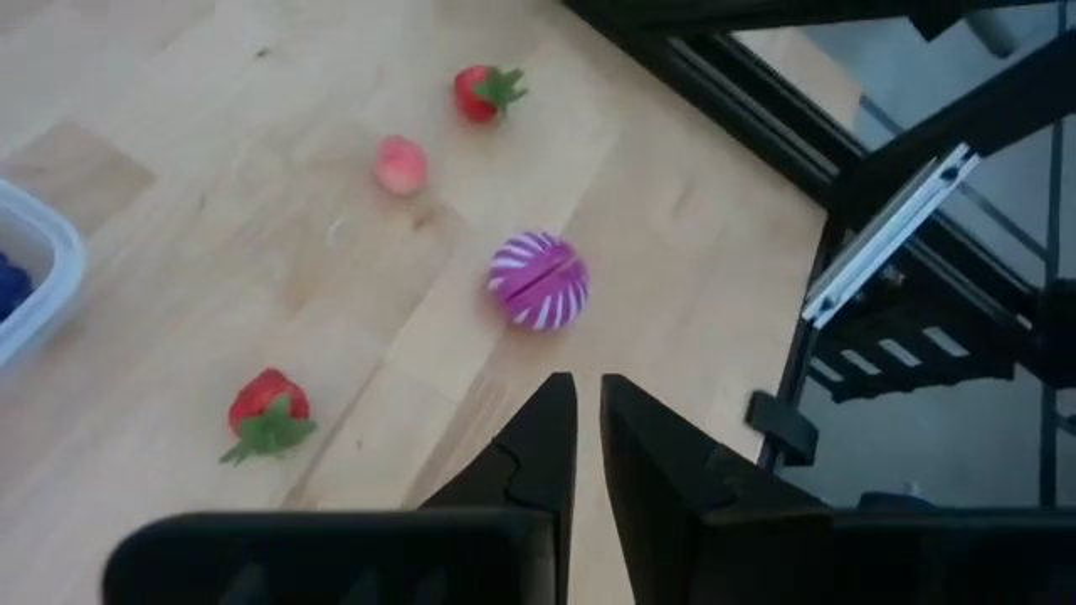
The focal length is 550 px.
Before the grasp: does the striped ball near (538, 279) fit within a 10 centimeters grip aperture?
yes
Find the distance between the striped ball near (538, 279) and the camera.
0.285 meters
